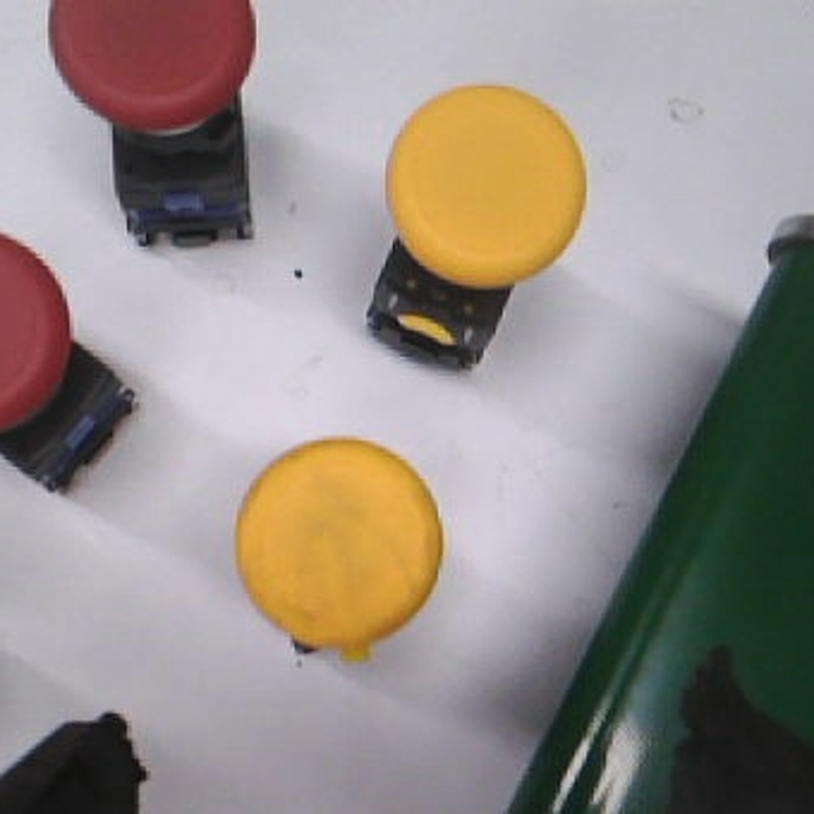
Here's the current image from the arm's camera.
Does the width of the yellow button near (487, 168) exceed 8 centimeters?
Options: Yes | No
No
